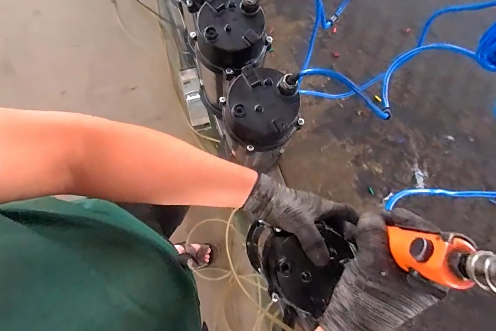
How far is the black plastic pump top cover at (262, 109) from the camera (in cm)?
44.9
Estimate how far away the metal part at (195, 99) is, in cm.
142.6
